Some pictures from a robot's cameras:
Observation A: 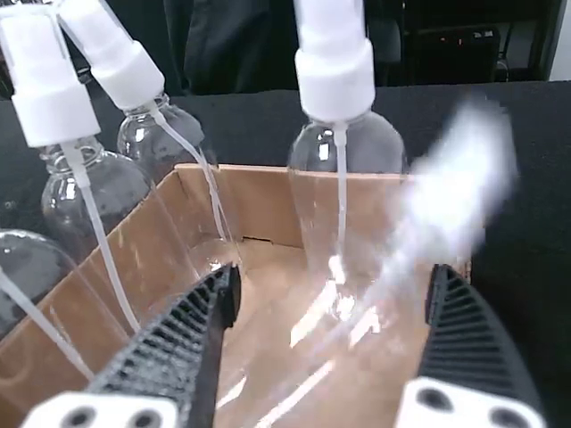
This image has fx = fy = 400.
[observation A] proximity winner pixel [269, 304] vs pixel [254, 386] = Pixel [254, 386].
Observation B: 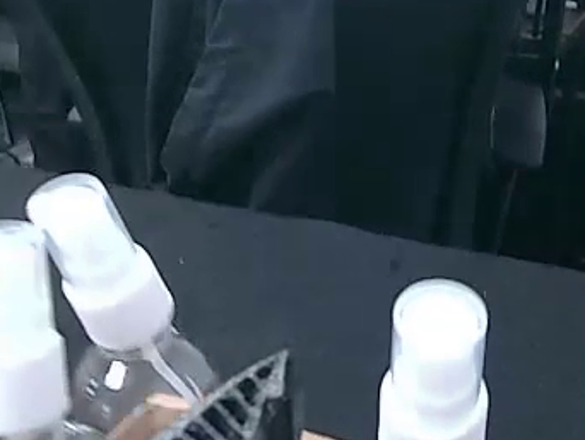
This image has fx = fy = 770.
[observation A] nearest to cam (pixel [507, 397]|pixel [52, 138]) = Pixel [507, 397].
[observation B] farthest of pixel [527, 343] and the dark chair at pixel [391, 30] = The dark chair at pixel [391, 30].
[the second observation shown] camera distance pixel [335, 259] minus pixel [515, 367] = 76 millimetres.
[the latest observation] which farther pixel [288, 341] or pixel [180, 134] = Pixel [180, 134].
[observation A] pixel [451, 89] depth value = 343 millimetres.
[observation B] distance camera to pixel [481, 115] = 719 millimetres.
